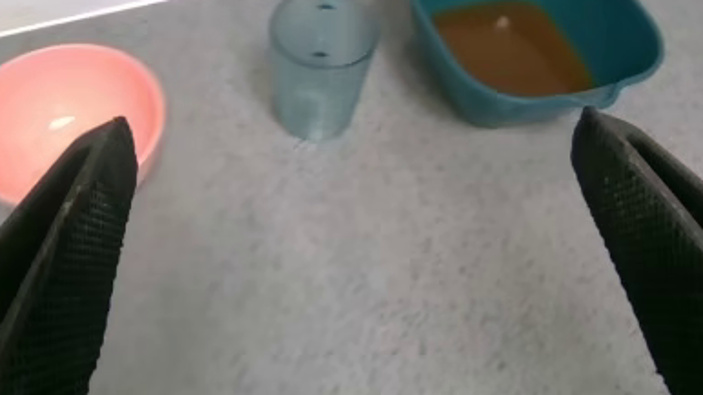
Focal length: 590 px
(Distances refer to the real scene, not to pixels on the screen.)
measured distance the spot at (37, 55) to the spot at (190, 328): 25.0 cm.
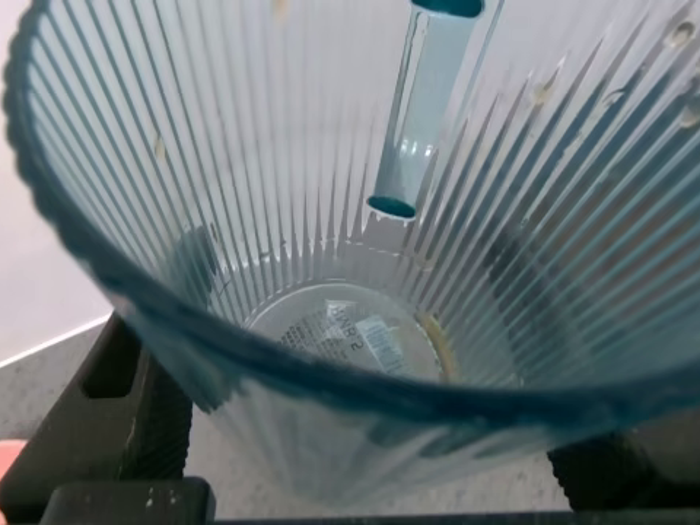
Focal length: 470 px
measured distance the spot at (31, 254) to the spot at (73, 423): 31.2 cm.
